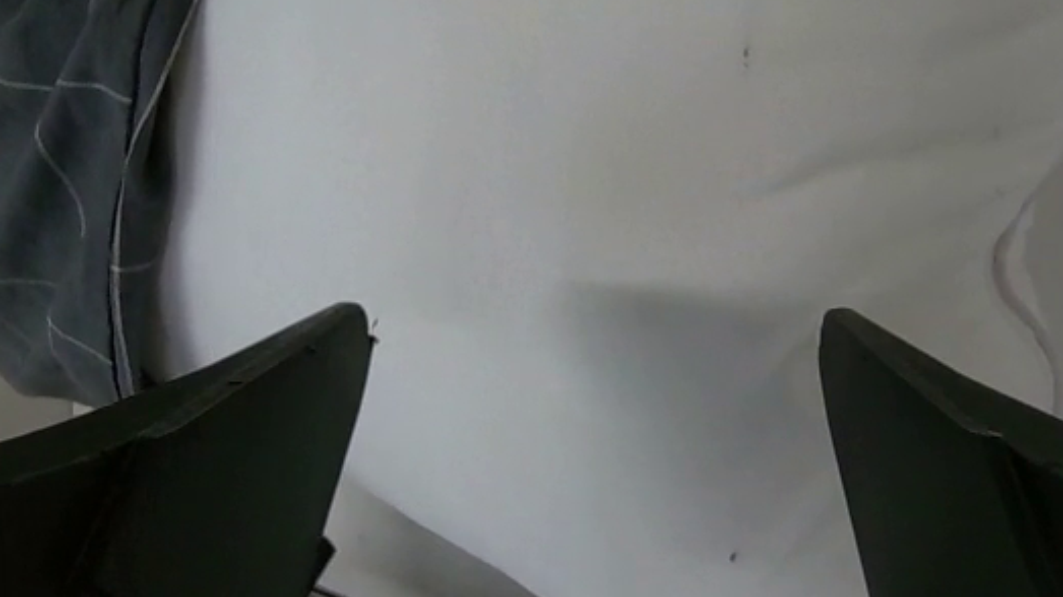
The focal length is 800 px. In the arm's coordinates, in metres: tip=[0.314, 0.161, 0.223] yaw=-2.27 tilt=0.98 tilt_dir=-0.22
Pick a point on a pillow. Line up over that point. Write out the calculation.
Pillow: at (645, 86)
Going straight down, the gripper lands at: (715, 298)
Error right in the image ≈ -0.020 m
Error up in the image ≈ 0.052 m
Image right, in the arm's axes = (cos(yaw), sin(yaw)) = (cos(-2.27), sin(-2.27)) = (-0.644, -0.765)
Image up, in the arm's axes = (-sin(yaw), cos(yaw)) = (0.765, -0.644)
Move = error right × image right + error up × image up = -0.020 × (-0.644, -0.765) + 0.052 × (0.765, -0.644) = (0.053, -0.018) m
Goal = tip + move = (0.314, 0.161) + (0.053, -0.018) = (0.367, 0.143) m
Distance to move = √(0.053² + (-0.018)²) = 0.056 m
Already lined up (within 0.02 m)? 0.056 ≥ 0.02, so no
